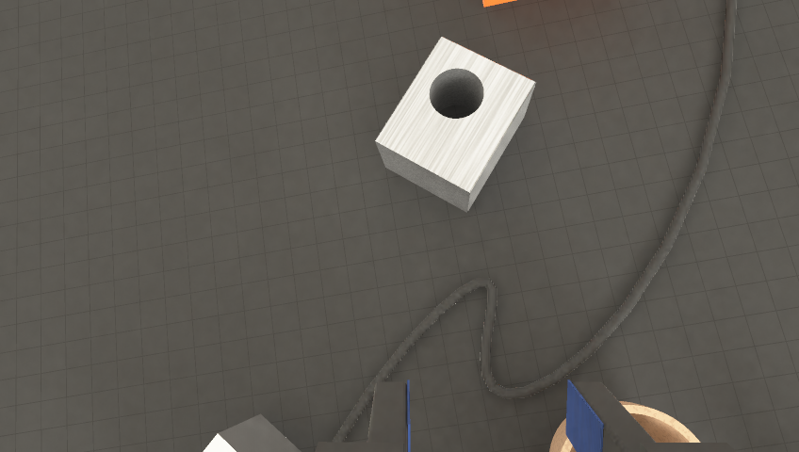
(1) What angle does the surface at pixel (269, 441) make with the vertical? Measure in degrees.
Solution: 0°
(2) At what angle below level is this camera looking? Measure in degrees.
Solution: 77°
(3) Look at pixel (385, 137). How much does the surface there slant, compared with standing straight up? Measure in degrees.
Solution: 89°
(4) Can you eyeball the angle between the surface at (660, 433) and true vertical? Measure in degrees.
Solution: 10°
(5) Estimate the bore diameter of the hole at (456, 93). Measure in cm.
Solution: 2.5 centimeters
